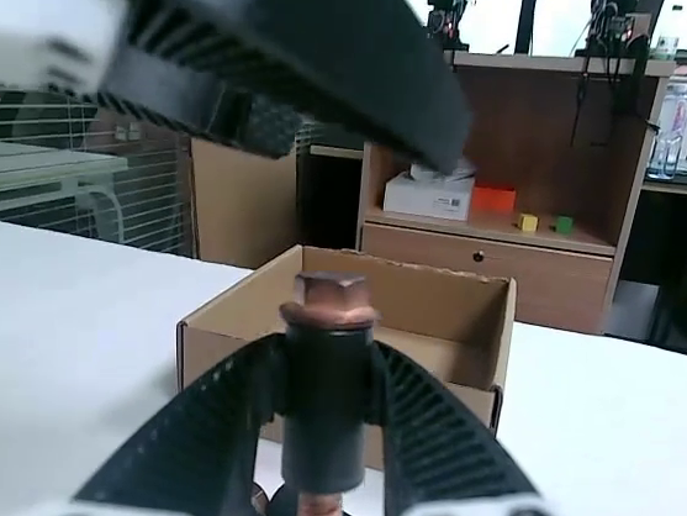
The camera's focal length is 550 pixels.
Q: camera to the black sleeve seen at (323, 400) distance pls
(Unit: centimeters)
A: Around 11.9 cm.
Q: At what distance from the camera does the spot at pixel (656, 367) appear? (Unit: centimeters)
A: Somewhere near 37.2 cm.
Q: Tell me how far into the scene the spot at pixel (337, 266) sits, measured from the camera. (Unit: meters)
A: Maybe 0.390 m.
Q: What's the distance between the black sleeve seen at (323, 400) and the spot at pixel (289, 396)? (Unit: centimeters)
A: Around 0.9 cm, point to point.
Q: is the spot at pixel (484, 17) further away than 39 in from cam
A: yes
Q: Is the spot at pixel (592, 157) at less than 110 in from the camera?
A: yes
